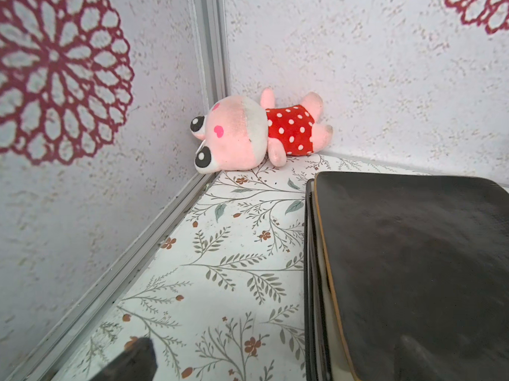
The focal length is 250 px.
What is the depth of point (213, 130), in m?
0.342
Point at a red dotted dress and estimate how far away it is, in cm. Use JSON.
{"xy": [292, 122], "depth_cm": 36.6}
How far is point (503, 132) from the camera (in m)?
0.364
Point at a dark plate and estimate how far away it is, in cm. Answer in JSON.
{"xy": [445, 267], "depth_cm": 19.2}
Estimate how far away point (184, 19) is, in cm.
34.7
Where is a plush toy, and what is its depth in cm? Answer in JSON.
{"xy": [244, 129], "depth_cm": 33.7}
